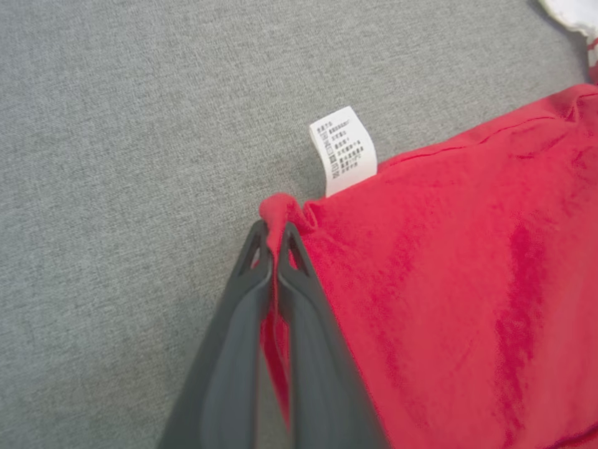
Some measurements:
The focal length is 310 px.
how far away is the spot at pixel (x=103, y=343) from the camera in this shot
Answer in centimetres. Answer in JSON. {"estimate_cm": 11.3}
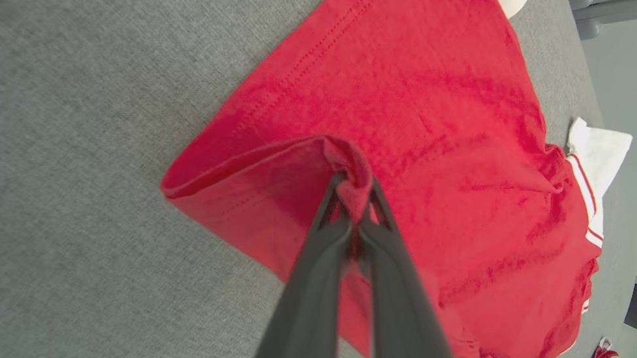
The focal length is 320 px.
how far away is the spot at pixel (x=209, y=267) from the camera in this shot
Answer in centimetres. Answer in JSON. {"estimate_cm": 16.1}
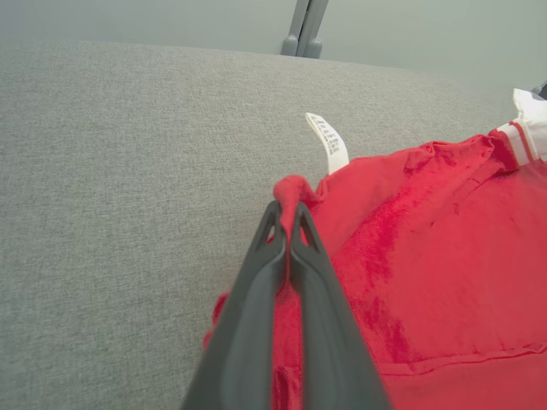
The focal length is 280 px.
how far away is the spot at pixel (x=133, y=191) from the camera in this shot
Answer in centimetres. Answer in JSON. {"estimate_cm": 18.2}
